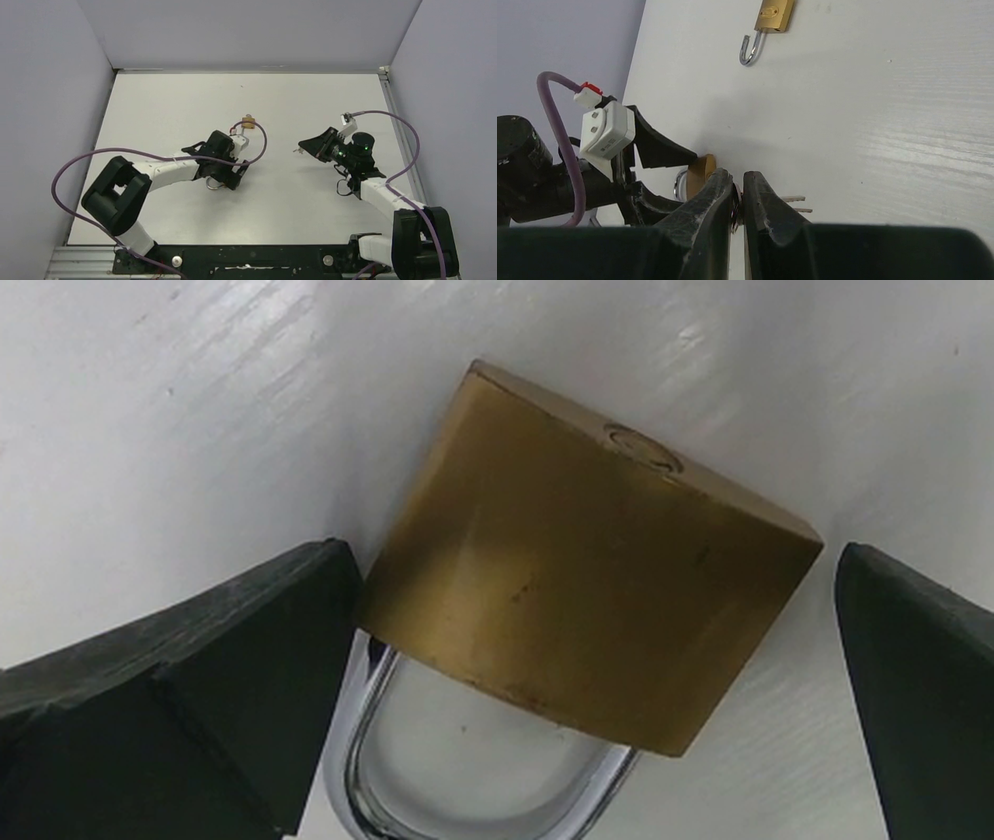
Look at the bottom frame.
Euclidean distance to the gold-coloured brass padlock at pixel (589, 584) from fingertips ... 1.5 cm
